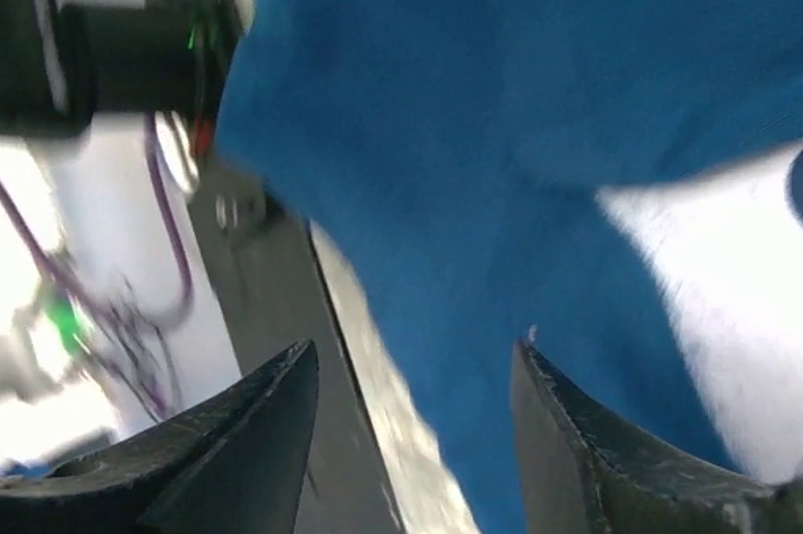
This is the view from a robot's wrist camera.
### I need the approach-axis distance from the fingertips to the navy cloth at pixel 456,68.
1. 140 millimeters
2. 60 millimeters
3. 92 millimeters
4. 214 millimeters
3.

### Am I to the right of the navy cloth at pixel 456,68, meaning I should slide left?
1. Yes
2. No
2.

